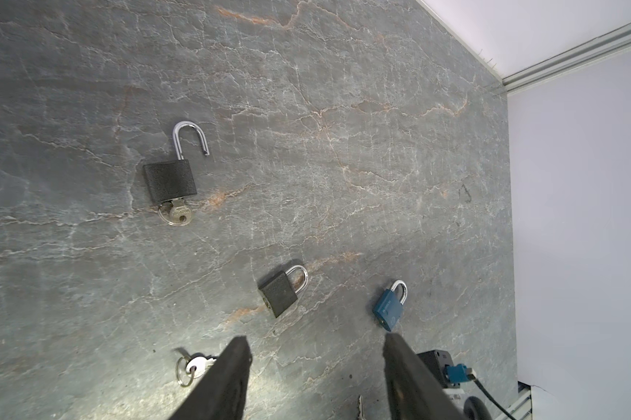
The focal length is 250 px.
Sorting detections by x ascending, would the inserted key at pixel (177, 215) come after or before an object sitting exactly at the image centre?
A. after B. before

B.

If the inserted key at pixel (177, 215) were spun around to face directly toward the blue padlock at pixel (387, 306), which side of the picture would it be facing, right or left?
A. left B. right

B.

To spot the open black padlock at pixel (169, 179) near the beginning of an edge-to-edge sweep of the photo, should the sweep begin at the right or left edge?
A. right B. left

B.

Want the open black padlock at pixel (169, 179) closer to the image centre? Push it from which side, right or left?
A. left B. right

A.

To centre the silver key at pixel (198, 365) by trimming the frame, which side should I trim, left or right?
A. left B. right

B.

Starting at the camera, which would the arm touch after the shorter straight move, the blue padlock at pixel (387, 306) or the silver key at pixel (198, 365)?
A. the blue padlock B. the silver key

B.

